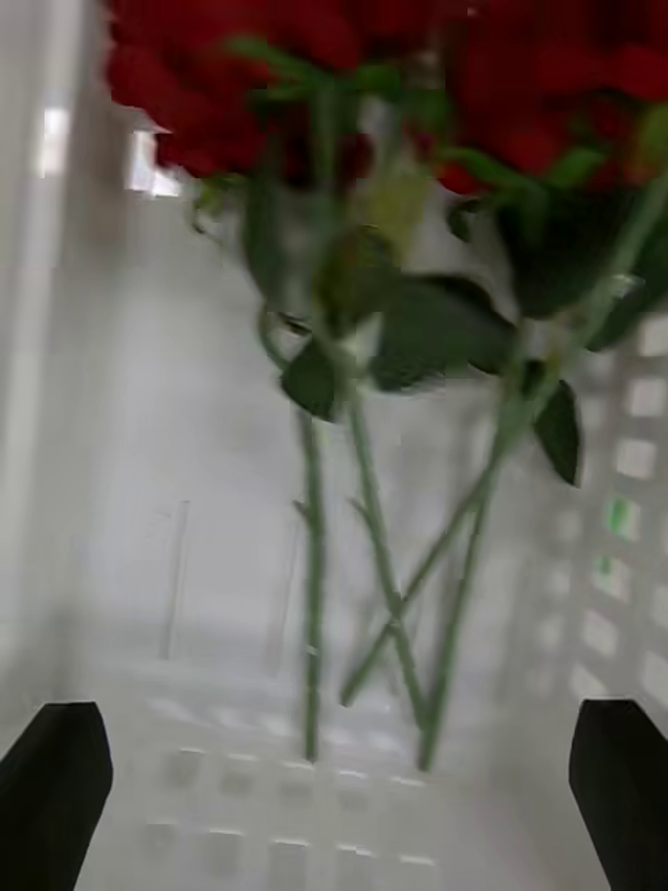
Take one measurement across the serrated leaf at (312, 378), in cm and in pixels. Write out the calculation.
Physical size ≈ 2.0 cm
Edge pixels: (293, 362), (336, 399)
Apparent size = √((336 - 293)² + (399 - 362)²) = 57 px
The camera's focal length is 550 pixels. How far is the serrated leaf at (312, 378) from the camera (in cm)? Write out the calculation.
Distance from the camera = focal length · physical size / apparent size = 550 · 2.0 / 57 = 19.3 cm
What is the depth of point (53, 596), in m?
0.247
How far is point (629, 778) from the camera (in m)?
0.077
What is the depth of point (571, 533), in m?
0.247
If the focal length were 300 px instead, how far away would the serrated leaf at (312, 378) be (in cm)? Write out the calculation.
Distance from the camera = focal length · physical size / apparent size = 300 · 2.0 / 57 = 10.5 cm
